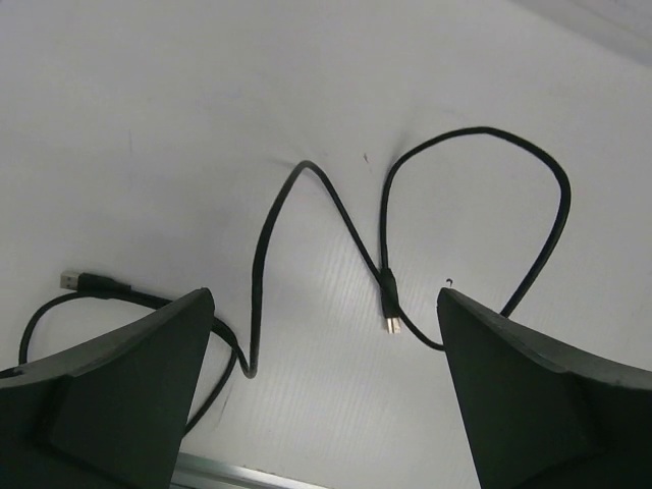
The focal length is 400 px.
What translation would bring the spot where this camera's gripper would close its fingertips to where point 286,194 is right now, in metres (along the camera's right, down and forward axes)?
(-0.032, -0.063, 0.173)

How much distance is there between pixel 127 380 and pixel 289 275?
0.238m

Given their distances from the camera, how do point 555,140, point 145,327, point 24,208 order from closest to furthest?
point 145,327 < point 24,208 < point 555,140

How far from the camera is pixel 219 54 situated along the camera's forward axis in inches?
12.31

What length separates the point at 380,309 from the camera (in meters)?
0.337

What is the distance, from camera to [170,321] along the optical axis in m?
0.111

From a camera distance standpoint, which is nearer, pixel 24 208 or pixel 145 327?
pixel 145 327

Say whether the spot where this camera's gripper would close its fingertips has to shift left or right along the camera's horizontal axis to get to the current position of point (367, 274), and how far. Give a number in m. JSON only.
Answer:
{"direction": "right", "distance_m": 0.034}

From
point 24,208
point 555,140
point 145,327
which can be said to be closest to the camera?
point 145,327

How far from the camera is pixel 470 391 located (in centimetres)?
11.7

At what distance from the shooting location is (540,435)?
0.078m

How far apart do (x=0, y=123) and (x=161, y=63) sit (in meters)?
0.124

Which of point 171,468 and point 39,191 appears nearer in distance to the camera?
point 171,468

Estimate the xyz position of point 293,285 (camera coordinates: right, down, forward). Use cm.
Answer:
(-2.8, 2.8, 32.6)

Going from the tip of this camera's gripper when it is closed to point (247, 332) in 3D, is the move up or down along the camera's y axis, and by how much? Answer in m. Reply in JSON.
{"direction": "down", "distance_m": 0.049}

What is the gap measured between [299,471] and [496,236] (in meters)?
0.262

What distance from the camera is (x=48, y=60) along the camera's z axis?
29.5 centimetres

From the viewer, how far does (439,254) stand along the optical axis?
0.344 metres

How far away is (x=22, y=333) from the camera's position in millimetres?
298

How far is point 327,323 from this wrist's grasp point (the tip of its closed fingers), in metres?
0.186

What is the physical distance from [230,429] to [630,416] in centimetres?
31.8

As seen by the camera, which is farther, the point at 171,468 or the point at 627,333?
the point at 627,333

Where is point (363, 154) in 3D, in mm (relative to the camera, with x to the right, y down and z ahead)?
(29, -80, 332)

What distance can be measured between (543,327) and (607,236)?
0.105 metres

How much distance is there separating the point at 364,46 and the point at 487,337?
297 millimetres

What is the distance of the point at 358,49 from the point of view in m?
0.329

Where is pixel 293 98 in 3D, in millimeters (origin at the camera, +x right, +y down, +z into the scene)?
(-28, -123, 322)
